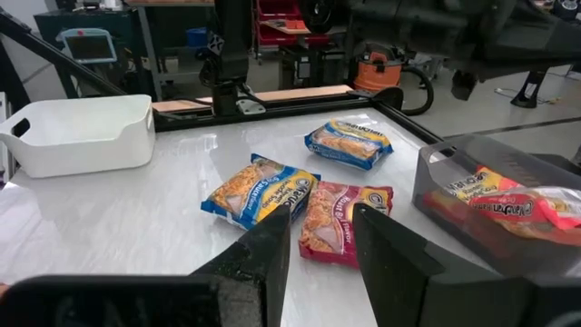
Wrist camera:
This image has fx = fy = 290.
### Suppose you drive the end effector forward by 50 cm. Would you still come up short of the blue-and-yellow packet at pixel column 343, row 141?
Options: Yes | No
No

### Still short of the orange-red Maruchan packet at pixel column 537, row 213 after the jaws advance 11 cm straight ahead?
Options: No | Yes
Yes

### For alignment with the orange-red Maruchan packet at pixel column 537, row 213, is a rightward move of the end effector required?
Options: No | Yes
Yes

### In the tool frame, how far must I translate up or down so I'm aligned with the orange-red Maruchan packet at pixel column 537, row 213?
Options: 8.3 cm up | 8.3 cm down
8.3 cm down

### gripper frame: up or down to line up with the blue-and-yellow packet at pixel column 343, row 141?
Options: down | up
down

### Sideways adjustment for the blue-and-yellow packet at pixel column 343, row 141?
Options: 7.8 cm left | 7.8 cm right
7.8 cm right

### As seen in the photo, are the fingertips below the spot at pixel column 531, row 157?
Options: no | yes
yes

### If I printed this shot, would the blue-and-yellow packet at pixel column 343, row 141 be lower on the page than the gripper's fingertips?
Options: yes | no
no

